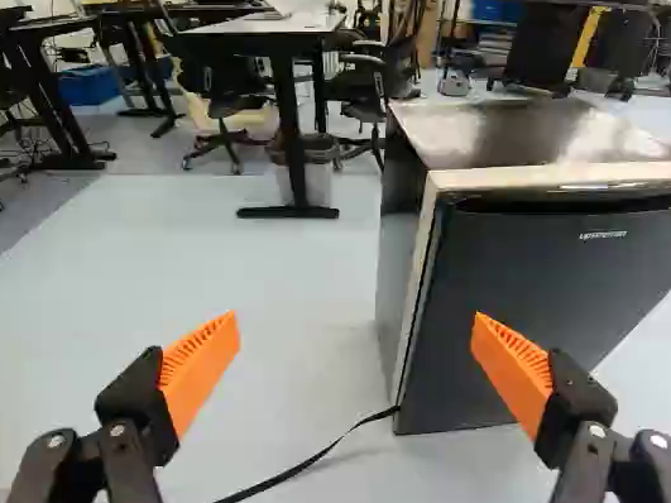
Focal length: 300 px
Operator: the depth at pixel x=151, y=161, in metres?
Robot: 2.393 metres
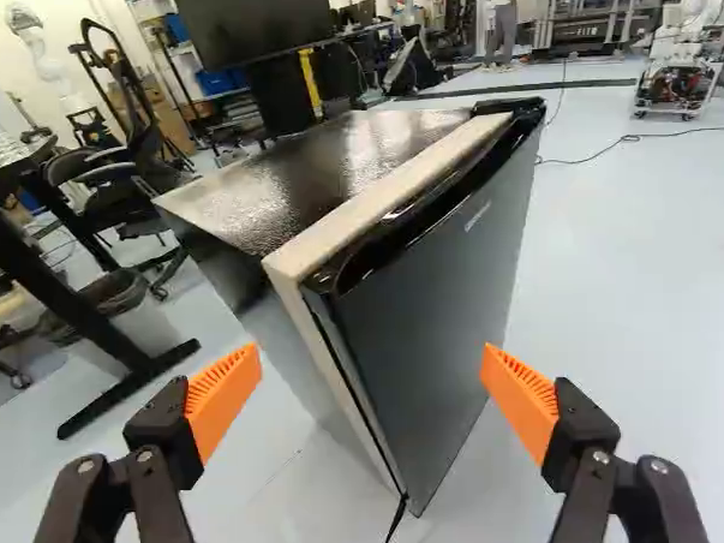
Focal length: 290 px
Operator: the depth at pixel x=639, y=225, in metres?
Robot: 1.330 metres
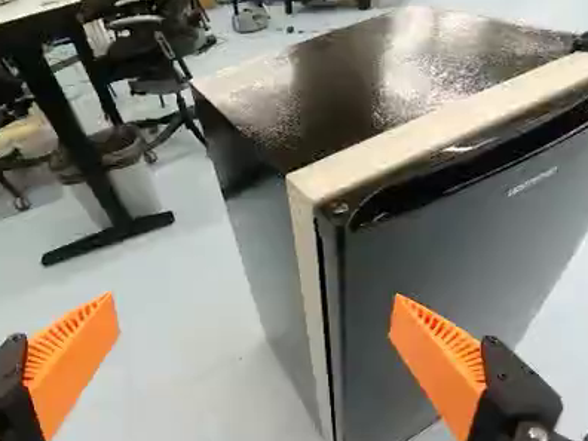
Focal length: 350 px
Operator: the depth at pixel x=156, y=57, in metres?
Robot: 1.536 metres
